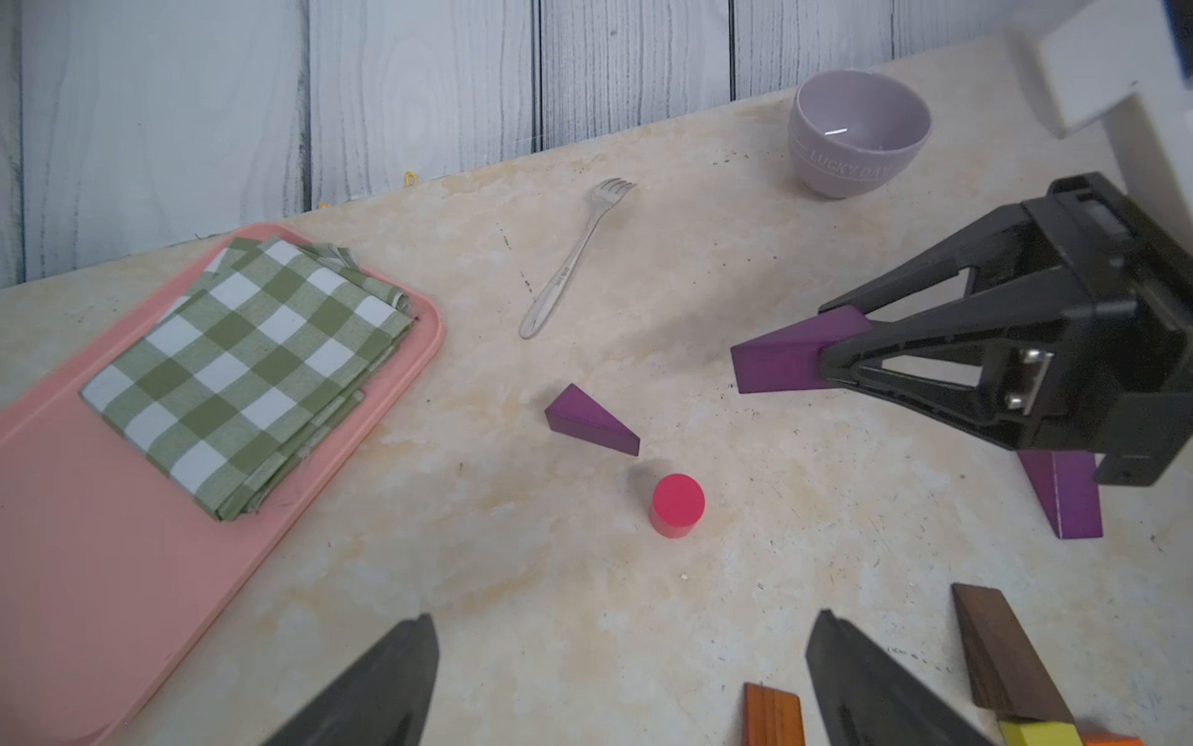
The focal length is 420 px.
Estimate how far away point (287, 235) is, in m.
0.353
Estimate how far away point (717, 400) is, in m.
0.300
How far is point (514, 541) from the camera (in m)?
0.257
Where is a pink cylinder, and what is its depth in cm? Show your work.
Pixel: (675, 505)
Opposite edges: (652, 498), (702, 515)
Apparent size = √((702 - 652)² + (515 - 498)²) = 53 px
Real size ≈ 2.9 cm
Depth = focal length × real size / apparent size = 420 × 2.9 / 53 = 23.0 cm
